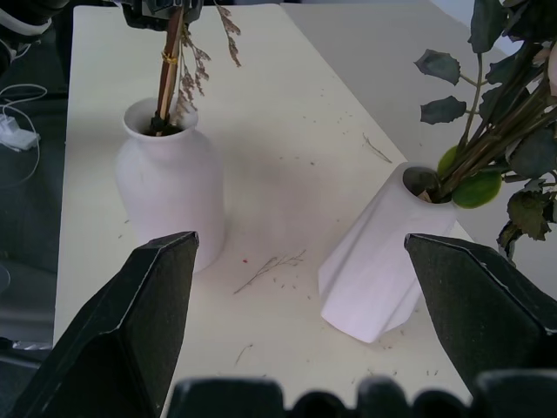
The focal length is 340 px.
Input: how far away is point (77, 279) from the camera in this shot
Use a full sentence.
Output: Relative to the camera, point (77, 279) sits at a depth of 28.6 cm.
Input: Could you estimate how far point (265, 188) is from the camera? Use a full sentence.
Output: Looking through the camera, point (265, 188) is about 38.0 cm away.
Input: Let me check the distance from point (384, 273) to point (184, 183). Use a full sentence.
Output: In the real scene, point (384, 273) and point (184, 183) are separated by 14.2 cm, point to point.
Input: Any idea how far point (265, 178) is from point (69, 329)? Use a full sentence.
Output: As the crow flies, point (265, 178) to point (69, 329) is 33.7 cm.
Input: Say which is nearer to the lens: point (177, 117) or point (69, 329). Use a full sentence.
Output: Of point (177, 117) and point (69, 329), the lower depth value goes to point (69, 329).
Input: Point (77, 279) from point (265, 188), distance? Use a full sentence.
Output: Point (77, 279) and point (265, 188) are 19.8 cm apart.
